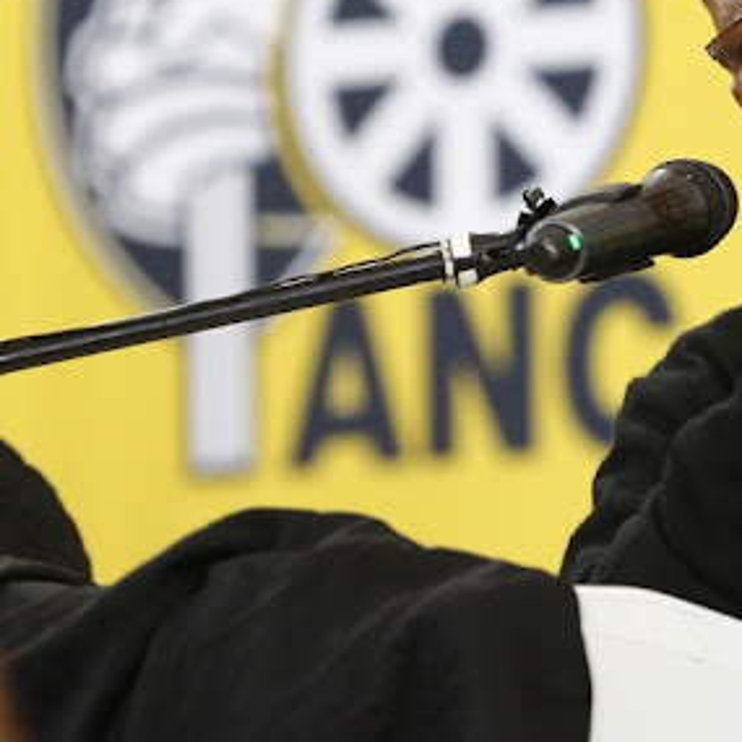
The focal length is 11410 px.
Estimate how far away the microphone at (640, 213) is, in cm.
474.0
